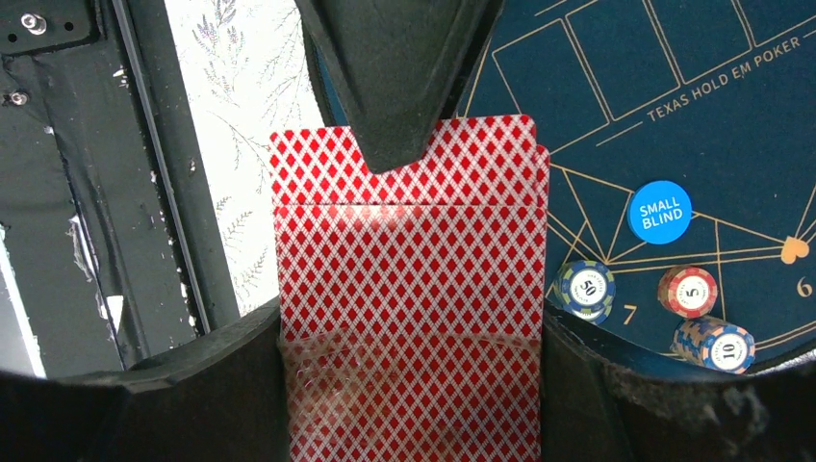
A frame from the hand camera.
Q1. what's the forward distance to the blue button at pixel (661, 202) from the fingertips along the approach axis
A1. approximately 147 mm

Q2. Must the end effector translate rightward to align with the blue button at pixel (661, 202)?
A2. yes

